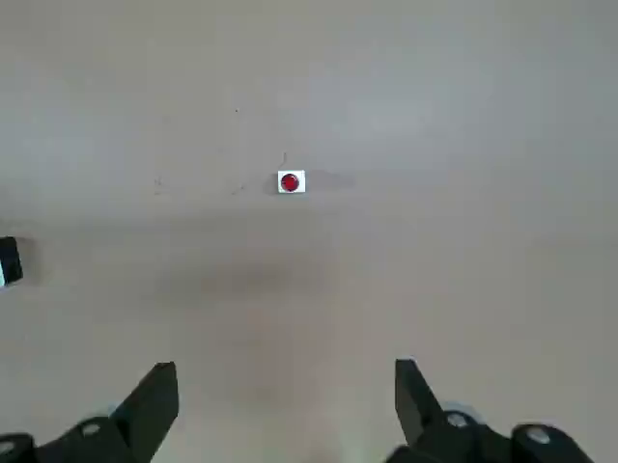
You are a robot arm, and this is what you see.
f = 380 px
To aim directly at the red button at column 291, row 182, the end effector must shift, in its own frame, up.
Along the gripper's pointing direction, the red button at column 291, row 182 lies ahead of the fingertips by 0.35 metres.
